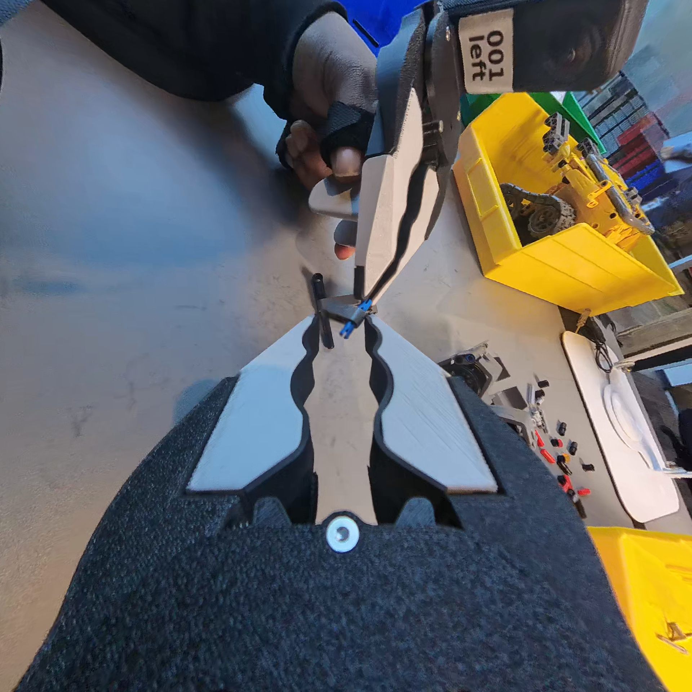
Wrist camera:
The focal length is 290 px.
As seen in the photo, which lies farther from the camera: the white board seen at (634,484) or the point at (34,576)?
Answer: The white board seen at (634,484)
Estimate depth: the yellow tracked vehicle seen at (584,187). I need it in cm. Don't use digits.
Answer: Thirty-one centimetres
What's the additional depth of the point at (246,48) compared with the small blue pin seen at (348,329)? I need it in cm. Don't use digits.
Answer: Five centimetres
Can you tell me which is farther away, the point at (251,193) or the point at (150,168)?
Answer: The point at (251,193)
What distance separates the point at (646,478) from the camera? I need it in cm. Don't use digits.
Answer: Thirty-five centimetres
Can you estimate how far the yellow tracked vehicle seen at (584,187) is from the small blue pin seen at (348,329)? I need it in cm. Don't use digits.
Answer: Thirty-five centimetres
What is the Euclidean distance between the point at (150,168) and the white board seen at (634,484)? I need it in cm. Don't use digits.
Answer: Fifty-five centimetres
